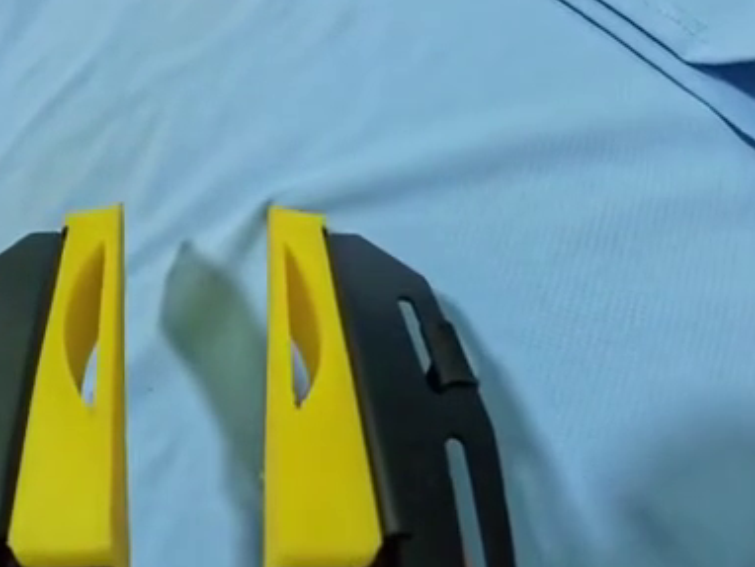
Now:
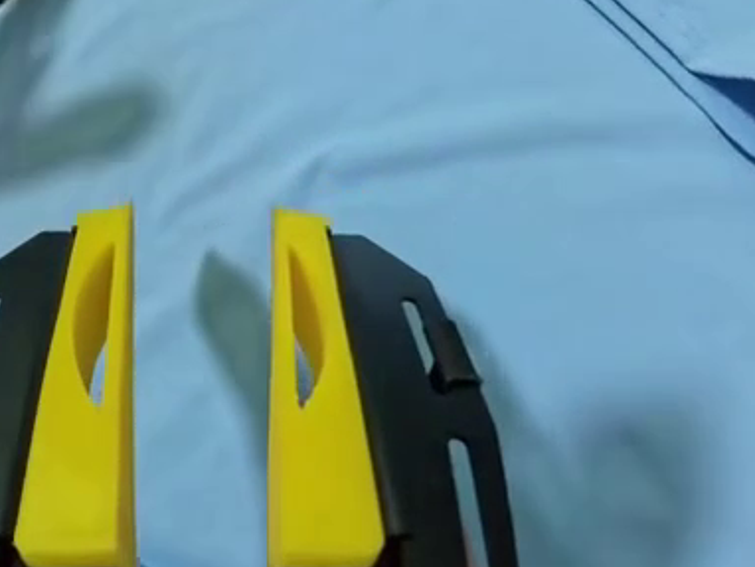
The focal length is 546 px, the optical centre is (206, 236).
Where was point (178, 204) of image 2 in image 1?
[133, 263]
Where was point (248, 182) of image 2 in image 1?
[202, 235]
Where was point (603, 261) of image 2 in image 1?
[604, 294]
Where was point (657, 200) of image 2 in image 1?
[663, 214]
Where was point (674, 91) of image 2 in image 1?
[672, 87]
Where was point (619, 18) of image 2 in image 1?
[600, 13]
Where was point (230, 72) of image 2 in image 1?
[185, 119]
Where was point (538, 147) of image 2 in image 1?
[518, 167]
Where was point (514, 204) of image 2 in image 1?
[494, 236]
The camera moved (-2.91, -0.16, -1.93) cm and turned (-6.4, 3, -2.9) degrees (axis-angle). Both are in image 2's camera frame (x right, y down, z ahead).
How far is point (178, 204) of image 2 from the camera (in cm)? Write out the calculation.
Match in image 1: (133, 263)
Lens distortion: small
Without the rotation = (133, 263) rotated by (6.4, -3, 2.9) degrees = (104, 197)
Parallax in x = 104 - 178 = -74 px
Pixels from centre = 104 - 206 = -102 px
Depth = (focal length * move right - pixels from centre * move ahead) / parallax = (546 * (-2.91) - (-102) * (-1.93)) / (-74) = (-1588.86 - 196.86) / (-74) = -1785.72 / (-74) = 24.1 cm
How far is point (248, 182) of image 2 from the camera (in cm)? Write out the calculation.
Match in image 1: (202, 235)
Lens distortion: small
Without the rotation = (202, 235) rotated by (6.4, -3, 2.9) degrees = (175, 173)
Parallax in x = 175 - 248 = -73 px
Pixels from centre = 175 - 206 = -31 px
Depth = (focal length * move right - pixels from centre * move ahead) / parallax = (546 * (-2.91) - (-31) * (-1.93)) / (-73) = (-1588.86 - 59.83) / (-73) = -1648.69 / (-73) = 22.6 cm
